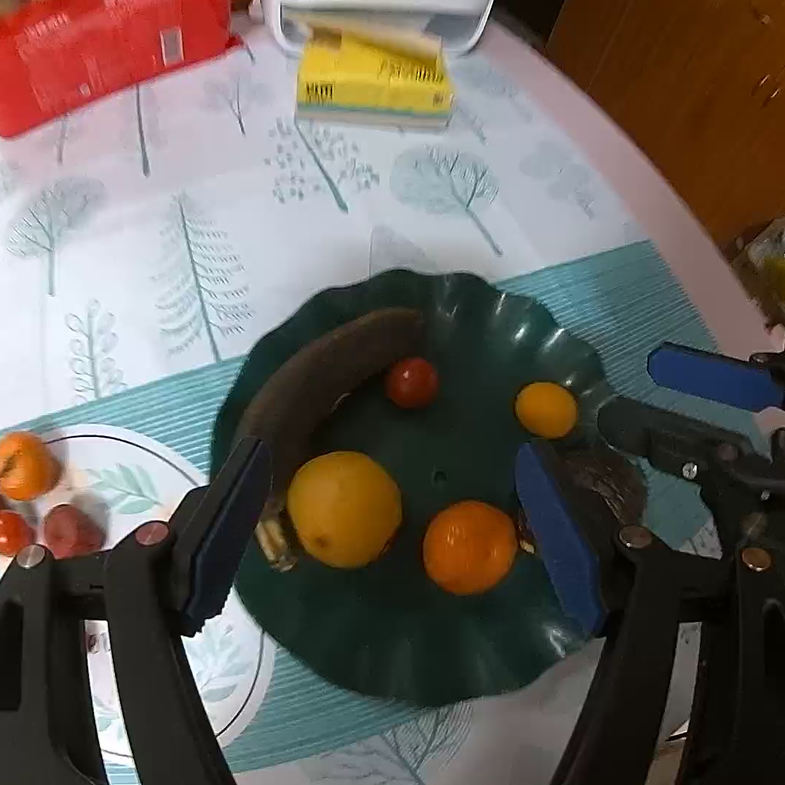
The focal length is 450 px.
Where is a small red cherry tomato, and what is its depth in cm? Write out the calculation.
Location: (411, 382)
Edges: (385, 385), (437, 381)
Size in the image = sqrt((437 - 385)^2 + (385 - 381)^2) = 52 px
True size: about 2.8 cm
Depth = focal length * true size / size in the image = 450 * 2.8 / 52 = 24.2 cm
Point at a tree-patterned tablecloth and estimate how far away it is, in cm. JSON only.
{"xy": [99, 245], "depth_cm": 27.1}
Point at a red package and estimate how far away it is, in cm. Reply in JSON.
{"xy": [99, 36], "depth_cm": 28.4}
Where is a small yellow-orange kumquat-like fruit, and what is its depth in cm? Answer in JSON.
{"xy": [545, 410], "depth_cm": 23.4}
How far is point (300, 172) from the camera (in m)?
0.33
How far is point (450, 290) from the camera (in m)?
0.27
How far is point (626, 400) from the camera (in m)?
0.14
